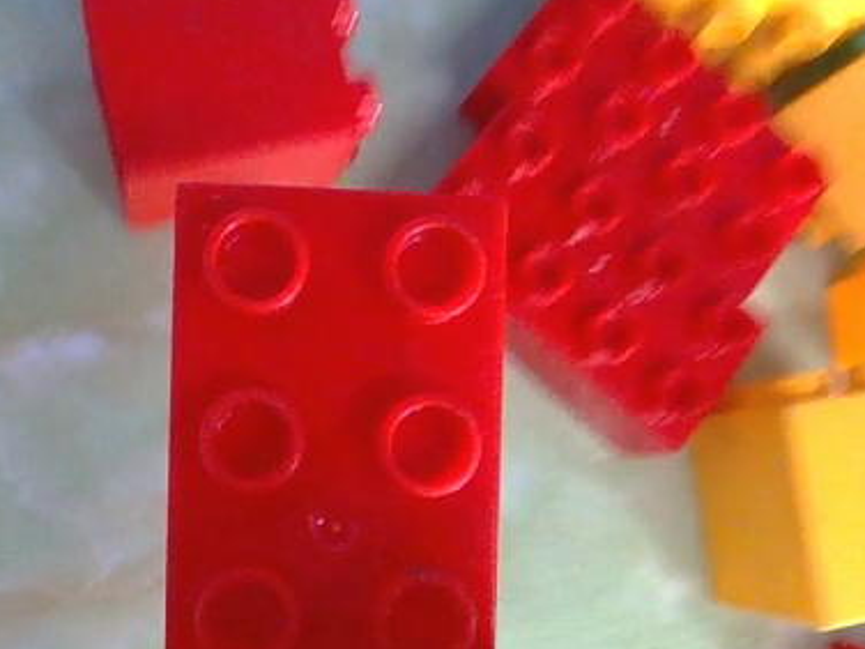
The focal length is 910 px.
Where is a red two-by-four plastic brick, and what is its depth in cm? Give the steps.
Location: (337, 512)
Edge pixels: (169, 519), (498, 525)
Size in pixels = √((498 − 169)² + (525 − 519)²) = 329 px
True size ≈ 3.0 cm
Distance = focal length × true size / size in pixels = 910 × 3.0 / 329 = 8.3 cm
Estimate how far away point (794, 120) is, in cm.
17.3
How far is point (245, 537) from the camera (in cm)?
8.2
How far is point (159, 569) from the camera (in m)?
0.163
